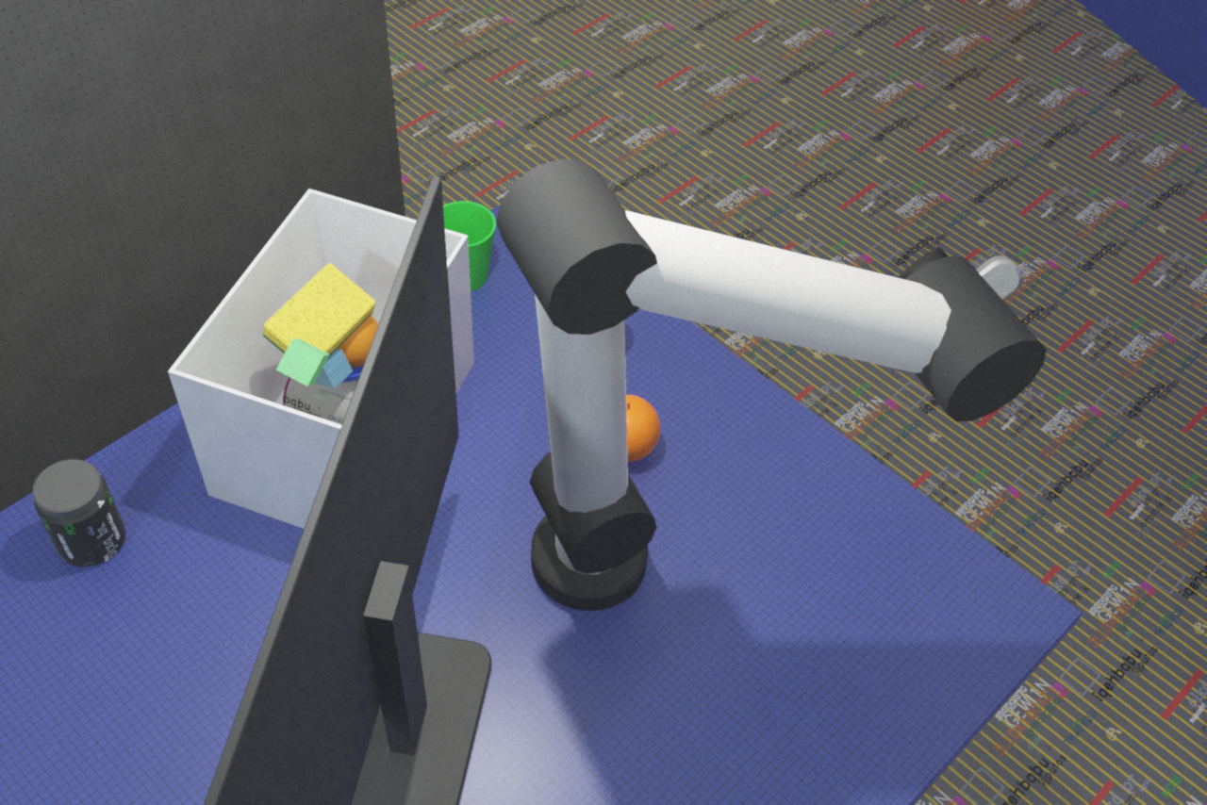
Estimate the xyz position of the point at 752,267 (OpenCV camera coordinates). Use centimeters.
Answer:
(12.2, -11.1, 108.6)

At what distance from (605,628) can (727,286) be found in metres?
0.505

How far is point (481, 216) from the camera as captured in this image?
1.723m

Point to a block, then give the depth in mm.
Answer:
[303, 362], 1406 mm

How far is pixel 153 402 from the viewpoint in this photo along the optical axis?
6.620ft

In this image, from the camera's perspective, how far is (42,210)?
5.461ft

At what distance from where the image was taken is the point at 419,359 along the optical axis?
3.926 ft

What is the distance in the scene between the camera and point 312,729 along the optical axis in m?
1.015

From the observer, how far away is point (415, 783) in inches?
51.65

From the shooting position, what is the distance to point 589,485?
1.309 metres

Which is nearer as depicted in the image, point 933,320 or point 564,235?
point 564,235

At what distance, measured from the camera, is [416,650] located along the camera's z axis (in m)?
1.255

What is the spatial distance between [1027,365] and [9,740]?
1045 millimetres

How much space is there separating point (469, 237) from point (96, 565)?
0.623m

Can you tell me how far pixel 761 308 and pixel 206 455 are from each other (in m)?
0.689

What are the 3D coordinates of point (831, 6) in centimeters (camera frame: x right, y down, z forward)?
(64.7, -112.6, 377.4)

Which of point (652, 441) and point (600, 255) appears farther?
point (652, 441)

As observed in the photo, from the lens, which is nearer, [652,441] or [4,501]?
[652,441]
